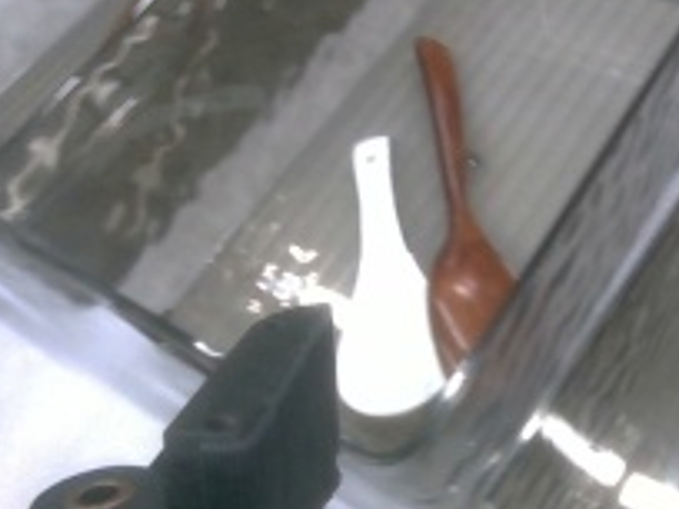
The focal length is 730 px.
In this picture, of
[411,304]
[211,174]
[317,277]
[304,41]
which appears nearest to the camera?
[411,304]

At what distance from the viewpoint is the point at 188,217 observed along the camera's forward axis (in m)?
0.315

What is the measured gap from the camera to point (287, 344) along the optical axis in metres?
0.089

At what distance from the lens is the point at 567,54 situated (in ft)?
1.027

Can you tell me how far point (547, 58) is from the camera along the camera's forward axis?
0.316 meters

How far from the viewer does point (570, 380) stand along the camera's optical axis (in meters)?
0.159

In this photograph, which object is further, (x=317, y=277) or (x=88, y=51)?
(x=88, y=51)

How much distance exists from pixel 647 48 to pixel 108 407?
10.47 inches

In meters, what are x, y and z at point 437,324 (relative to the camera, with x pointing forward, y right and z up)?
(0.232, 0.032, -0.023)

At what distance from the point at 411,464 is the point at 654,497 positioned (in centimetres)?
9.1

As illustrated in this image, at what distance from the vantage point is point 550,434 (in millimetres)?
168

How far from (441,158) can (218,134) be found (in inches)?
3.80

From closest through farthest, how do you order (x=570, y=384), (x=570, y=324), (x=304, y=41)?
(x=570, y=384) < (x=570, y=324) < (x=304, y=41)

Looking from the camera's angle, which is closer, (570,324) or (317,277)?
(570,324)

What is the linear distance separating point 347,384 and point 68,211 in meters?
0.128

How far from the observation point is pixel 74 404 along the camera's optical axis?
0.298 m

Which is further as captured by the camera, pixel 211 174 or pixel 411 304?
pixel 211 174

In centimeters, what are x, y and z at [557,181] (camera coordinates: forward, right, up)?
(28.0, 8.7, 2.9)

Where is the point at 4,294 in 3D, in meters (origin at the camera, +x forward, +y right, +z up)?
(0.342, -0.142, -0.018)

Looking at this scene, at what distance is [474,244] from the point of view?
25.2 centimetres

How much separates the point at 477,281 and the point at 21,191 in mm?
161

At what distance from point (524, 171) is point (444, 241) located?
45 millimetres

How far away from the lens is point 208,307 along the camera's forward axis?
0.988 ft
